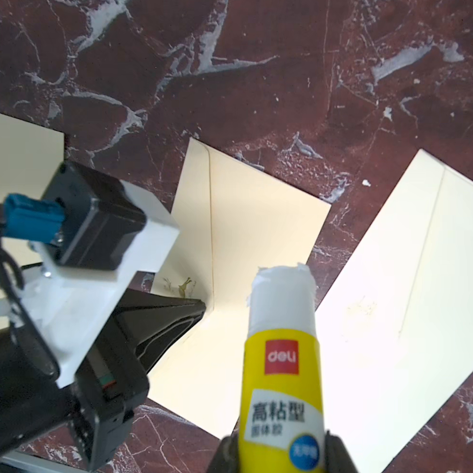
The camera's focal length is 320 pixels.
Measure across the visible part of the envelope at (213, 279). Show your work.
Actual size ≈ 21.9 cm
Endpoints: (159, 403), (261, 171)
Apparent size = √((261 − 159)² + (403 − 171)²) = 253 px
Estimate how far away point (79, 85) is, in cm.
24.7
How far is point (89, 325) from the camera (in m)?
0.148
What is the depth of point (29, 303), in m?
0.139
